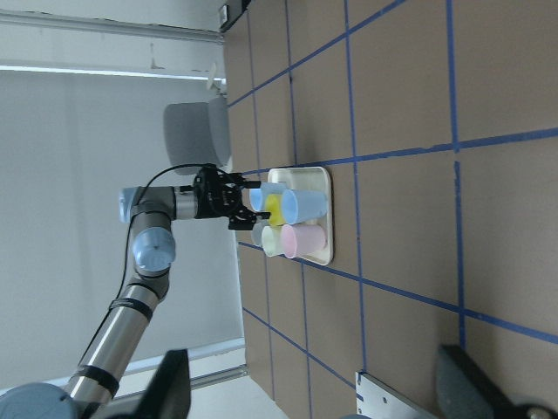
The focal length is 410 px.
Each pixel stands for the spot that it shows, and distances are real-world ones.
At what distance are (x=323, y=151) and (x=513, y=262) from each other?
46.8 cm

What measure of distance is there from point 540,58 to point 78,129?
2.332 m

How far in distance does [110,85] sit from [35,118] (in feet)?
1.435

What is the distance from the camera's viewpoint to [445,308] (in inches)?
24.19

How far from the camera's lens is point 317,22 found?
86.3 cm

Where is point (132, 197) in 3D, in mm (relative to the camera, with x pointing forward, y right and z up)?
(817, -298, 24)

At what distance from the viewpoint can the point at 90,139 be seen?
7.560 ft

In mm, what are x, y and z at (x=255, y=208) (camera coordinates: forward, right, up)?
(1035, -64, 4)

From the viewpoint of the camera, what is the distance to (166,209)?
833mm

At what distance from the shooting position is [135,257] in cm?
73.7

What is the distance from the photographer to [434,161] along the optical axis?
61.0 cm

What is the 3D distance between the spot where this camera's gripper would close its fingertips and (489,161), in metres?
0.466

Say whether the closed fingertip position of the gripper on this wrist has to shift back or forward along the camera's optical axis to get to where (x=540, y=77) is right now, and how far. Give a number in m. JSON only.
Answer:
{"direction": "forward", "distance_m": 0.299}

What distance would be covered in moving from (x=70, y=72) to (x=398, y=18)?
2139mm

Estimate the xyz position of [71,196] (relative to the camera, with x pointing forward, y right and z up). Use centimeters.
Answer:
(227.9, -117.5, 7.2)

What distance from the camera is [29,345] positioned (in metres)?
2.226

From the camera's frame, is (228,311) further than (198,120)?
Yes

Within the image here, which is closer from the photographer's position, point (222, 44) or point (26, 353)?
point (222, 44)

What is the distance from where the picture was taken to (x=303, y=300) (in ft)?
3.377

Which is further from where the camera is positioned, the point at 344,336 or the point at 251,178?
the point at 251,178

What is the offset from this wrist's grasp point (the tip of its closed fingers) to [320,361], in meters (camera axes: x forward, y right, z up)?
(0.815, 0.083, -0.308)

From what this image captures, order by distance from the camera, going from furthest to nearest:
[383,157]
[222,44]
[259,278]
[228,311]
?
1. [228,311]
2. [222,44]
3. [259,278]
4. [383,157]

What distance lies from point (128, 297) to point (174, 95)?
1.949 metres

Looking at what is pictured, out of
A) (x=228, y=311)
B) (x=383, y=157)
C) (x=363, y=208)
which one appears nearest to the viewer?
(x=383, y=157)

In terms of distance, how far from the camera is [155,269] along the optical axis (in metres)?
0.758

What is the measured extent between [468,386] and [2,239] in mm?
2549

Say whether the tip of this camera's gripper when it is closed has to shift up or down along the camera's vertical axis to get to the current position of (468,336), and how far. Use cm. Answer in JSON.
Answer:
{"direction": "down", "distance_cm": 12.4}
